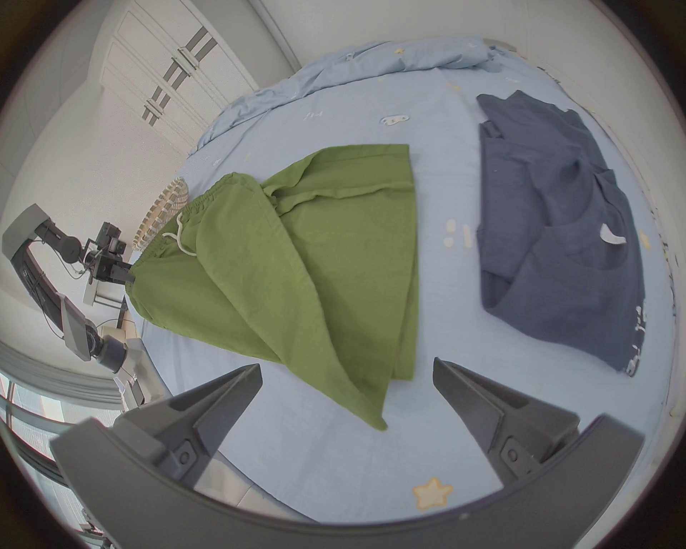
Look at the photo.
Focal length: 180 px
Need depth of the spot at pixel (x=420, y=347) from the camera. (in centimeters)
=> Somewhere near 13.9cm.
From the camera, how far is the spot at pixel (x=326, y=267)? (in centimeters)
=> About 19.0cm from the camera.
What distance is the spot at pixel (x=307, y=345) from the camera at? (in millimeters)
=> I'd say 154mm.
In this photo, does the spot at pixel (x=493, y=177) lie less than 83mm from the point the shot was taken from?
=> No.
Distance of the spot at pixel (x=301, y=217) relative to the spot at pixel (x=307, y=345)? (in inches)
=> 5.9in
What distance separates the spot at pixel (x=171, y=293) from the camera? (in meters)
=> Roughly 0.231m.
